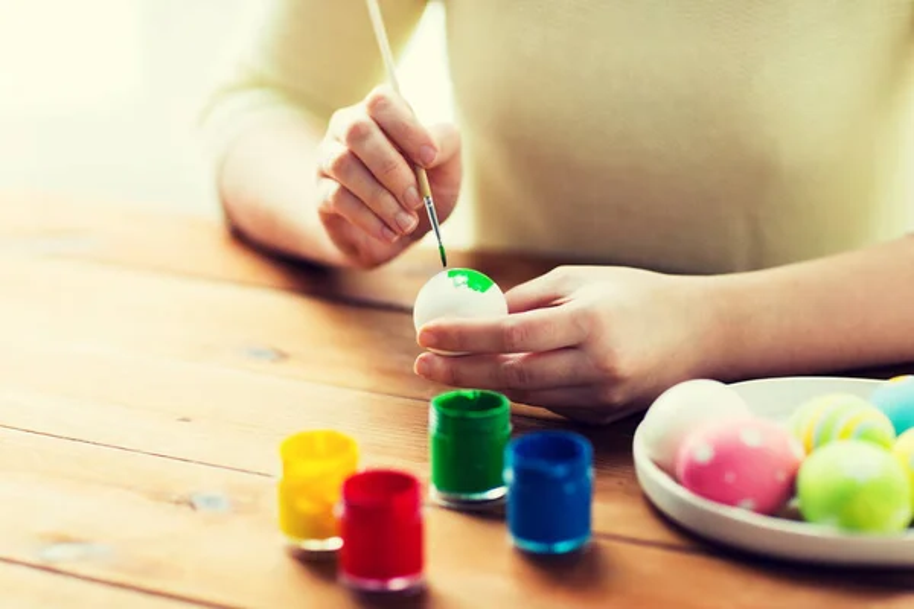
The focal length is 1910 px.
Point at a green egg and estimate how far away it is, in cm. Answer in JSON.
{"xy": [855, 487], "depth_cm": 77.7}
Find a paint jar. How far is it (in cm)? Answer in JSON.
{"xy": [314, 487], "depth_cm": 80.8}
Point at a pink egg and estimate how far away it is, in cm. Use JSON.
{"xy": [741, 463], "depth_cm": 80.2}
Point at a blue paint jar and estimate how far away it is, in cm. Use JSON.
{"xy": [549, 491], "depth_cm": 79.8}
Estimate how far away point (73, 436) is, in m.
0.924
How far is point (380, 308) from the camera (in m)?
1.118
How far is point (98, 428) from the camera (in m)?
0.932
